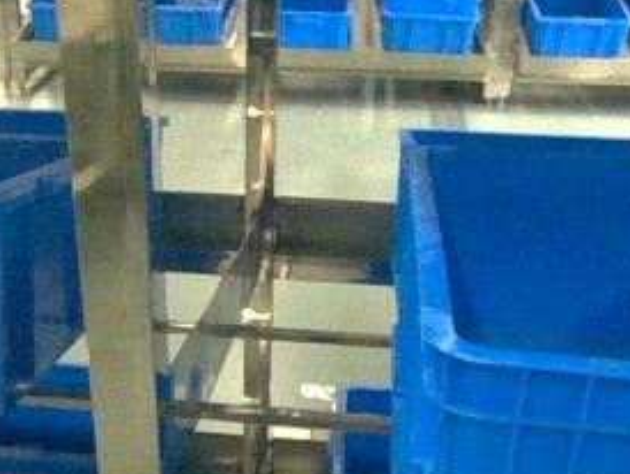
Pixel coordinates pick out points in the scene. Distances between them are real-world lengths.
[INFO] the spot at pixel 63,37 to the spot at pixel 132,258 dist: 112 mm
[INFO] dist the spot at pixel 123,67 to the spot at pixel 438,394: 205 mm
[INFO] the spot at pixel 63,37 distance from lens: 430 mm
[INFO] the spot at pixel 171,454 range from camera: 561 mm
